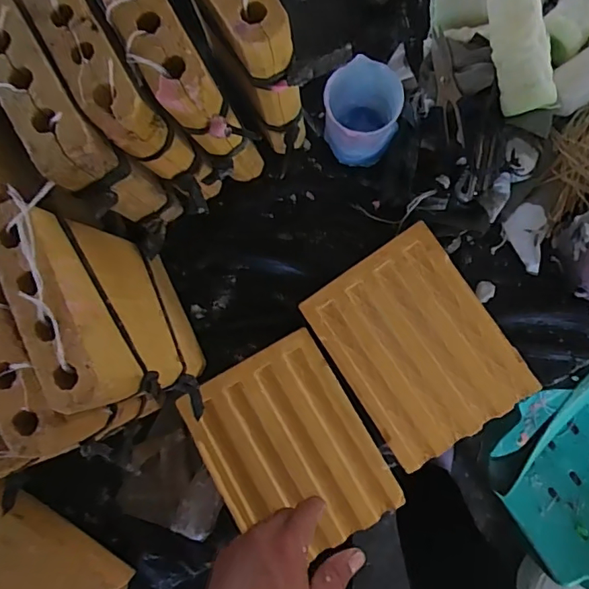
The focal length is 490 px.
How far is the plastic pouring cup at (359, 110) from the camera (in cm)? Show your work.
Edges: (363, 54), (363, 167)
Real span: about 11.8 cm
Span in the image = 167 - 54 = 113 px
Distance from the camera = focal length * real span / span in the image = 490 * 11.8 / 113 = 51.2 cm
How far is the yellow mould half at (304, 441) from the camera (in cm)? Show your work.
Edges: (238, 364), (339, 544)
Real span: about 21.3 cm
Span in the image = sqrt((339 - 238)^2 + (544 - 364)^2) = 206 px
Distance from the camera = focal length * real span / span in the image = 490 * 21.3 / 206 = 50.7 cm
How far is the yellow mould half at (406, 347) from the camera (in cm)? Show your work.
Edges: (359, 262), (474, 434)
Real span: about 21.7 cm
Span in the image = sqrt((474 - 359)^2 + (434 - 262)^2) = 207 px
Distance from the camera = focal length * real span / span in the image = 490 * 21.7 / 207 = 51.4 cm
